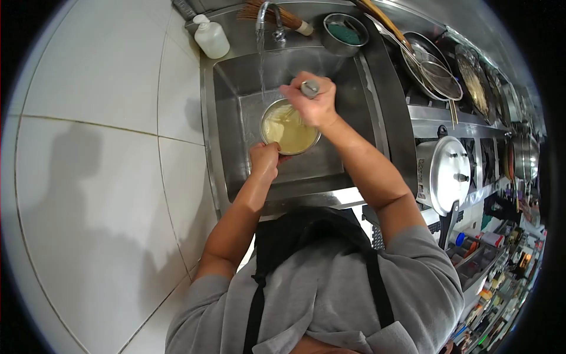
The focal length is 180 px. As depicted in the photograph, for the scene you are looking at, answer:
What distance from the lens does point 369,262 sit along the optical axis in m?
0.214

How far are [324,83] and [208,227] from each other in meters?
0.451

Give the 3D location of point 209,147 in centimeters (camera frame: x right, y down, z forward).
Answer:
(-21.1, -11.6, 54.3)

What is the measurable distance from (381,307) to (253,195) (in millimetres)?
330

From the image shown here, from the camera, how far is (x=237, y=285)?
0.223 meters

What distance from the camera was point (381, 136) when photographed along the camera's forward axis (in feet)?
1.684

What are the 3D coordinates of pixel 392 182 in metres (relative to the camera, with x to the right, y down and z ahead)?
(0.215, -0.005, 0.285)

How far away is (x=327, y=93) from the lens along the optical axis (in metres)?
0.238

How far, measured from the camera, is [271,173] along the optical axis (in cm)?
41.6

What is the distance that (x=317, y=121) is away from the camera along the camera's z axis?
0.271 meters

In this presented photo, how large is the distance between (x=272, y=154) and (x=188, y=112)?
283mm

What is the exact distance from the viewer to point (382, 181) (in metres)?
0.287

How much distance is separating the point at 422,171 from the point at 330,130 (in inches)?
15.61

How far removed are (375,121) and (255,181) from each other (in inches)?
17.32

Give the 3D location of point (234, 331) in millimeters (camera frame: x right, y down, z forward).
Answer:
(-47, 167, 153)

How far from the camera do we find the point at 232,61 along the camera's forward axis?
0.802 metres

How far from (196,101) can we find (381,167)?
532 millimetres

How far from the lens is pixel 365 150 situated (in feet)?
0.952
